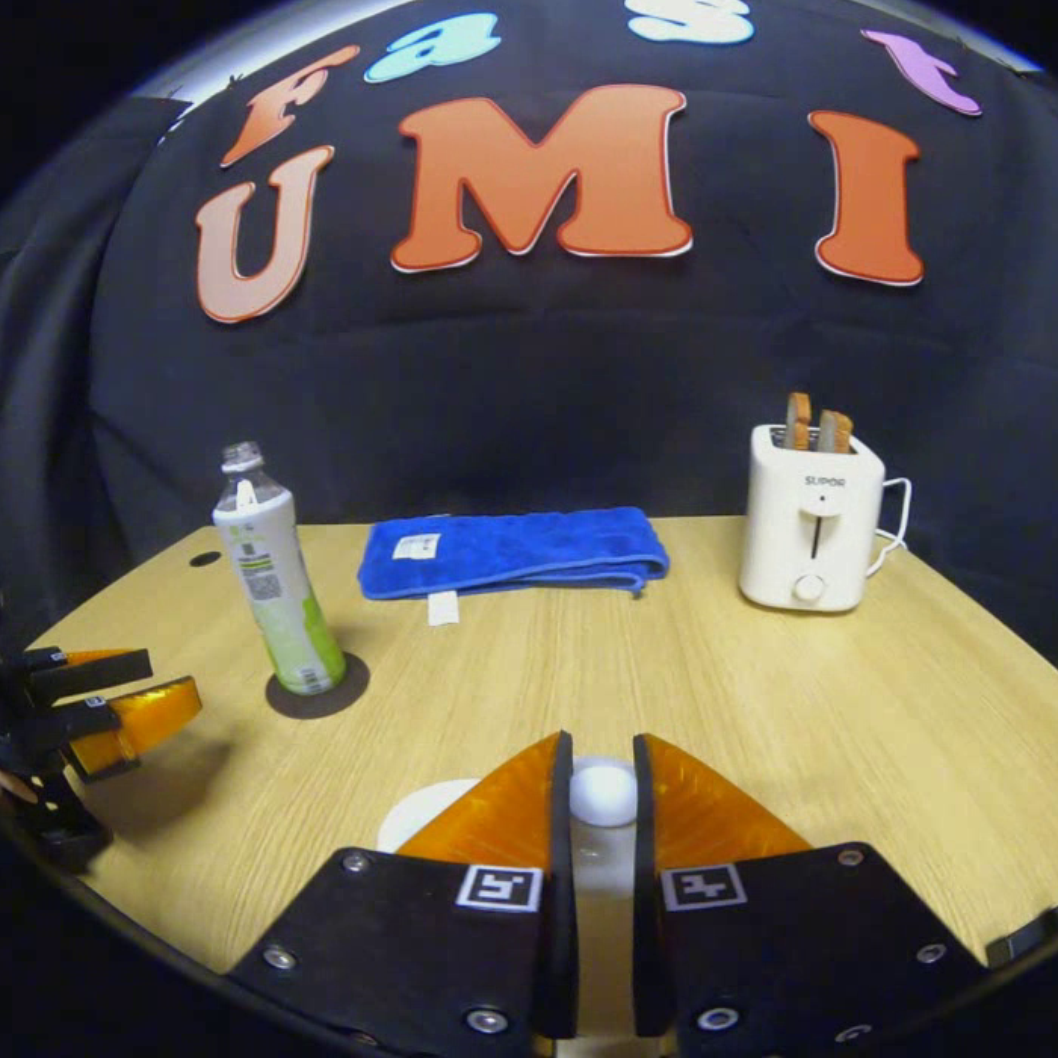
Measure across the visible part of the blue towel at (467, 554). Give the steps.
Real span ≈ 36.4 cm
Opposite edges: (362, 557), (663, 549)
Span in the image = √((663 - 362)² + (557 - 549)²) = 301 px
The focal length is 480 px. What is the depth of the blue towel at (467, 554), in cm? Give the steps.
Distance = focal length × real span / span in the image = 480 × 36.4 / 301 = 58.0 cm
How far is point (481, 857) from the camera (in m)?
0.08
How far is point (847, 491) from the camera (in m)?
0.40
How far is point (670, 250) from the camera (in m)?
0.51
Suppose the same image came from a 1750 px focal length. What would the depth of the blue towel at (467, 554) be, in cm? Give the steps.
Distance = focal length × real span / span in the image = 1750 × 36.4 / 301 = 211.6 cm
